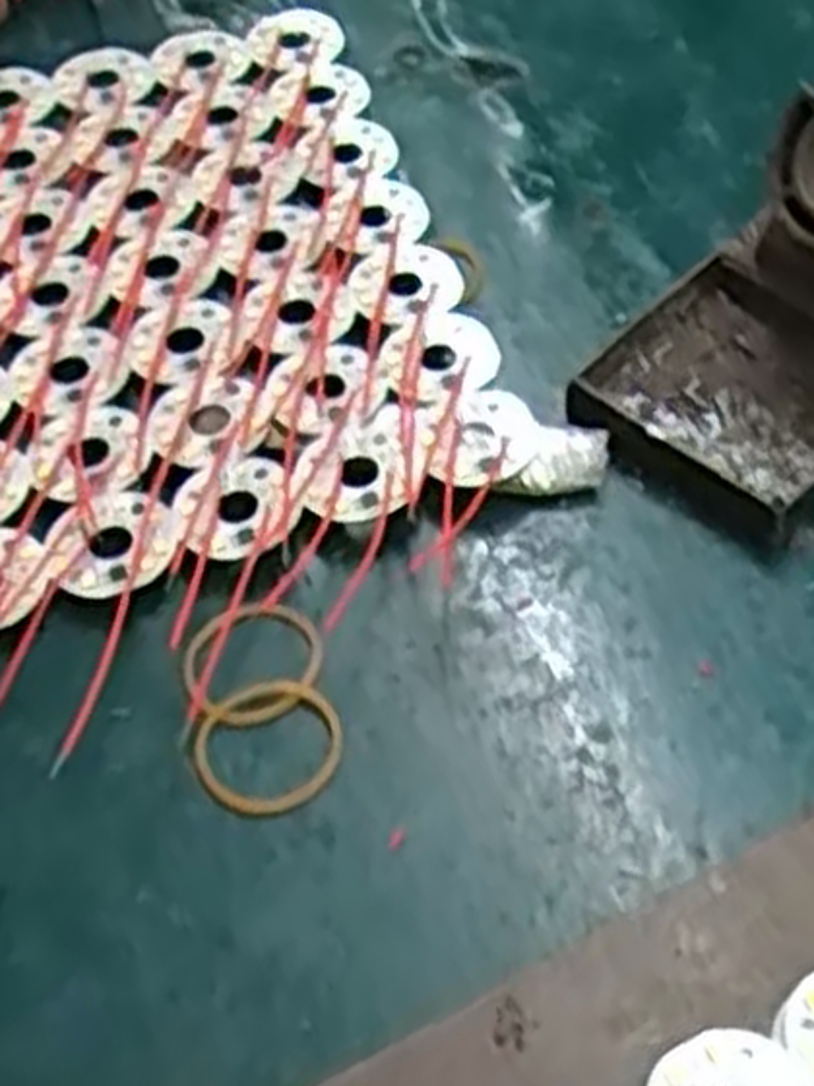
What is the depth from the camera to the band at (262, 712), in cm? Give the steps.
Opposite edges: (189, 747), (343, 746)
Physical size parallel to the image plane ~ 3.5 cm
Size in the image = sqrt((343 - 189)**2 + (747 - 746)**2) = 154 px
Focal length ~ 1500 px
Depth = focal length * physical size / size in the image = 1500 * 3.5 / 154 = 34.1 cm
